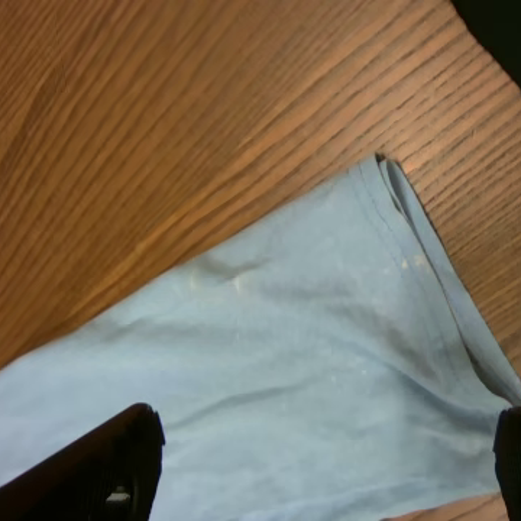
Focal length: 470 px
How far the fingers are from the grey garment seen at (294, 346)? (in m) -> Roughly 0.170 meters.
